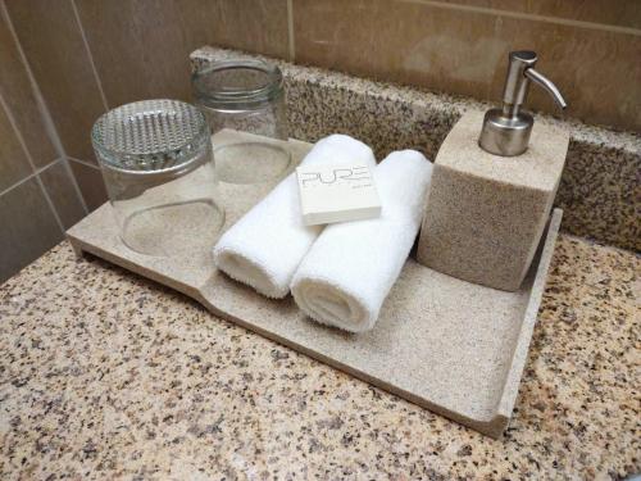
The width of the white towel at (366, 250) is 2.0in.
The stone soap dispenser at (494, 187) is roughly 2.8in across.
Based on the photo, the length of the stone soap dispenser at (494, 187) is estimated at 5.5in.
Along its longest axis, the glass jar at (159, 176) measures 4.4in.
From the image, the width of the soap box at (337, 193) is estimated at 1.9in.
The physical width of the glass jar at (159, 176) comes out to 3.0in.
